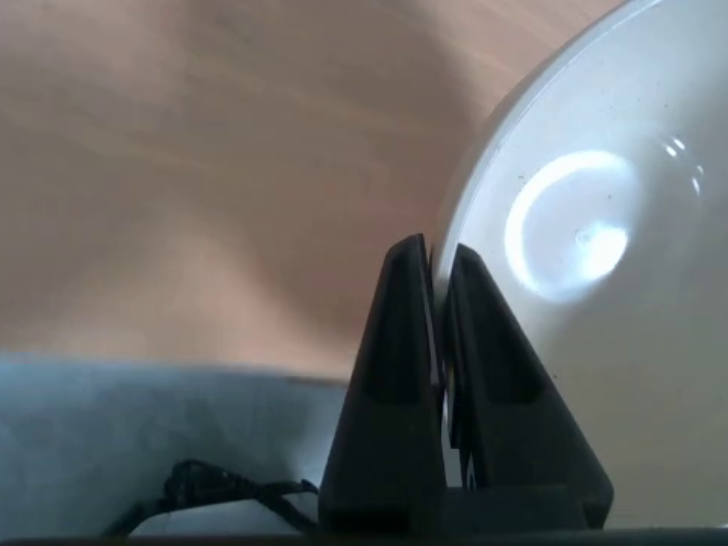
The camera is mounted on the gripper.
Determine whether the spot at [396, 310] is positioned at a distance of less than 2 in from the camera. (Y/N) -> N
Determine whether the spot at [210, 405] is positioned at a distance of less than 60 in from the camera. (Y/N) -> Y
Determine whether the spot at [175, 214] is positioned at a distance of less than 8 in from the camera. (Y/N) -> Y
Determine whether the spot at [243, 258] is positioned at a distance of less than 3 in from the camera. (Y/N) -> N
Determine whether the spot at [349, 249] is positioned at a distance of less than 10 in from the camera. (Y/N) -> Y
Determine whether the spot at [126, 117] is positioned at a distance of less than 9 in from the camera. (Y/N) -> Y
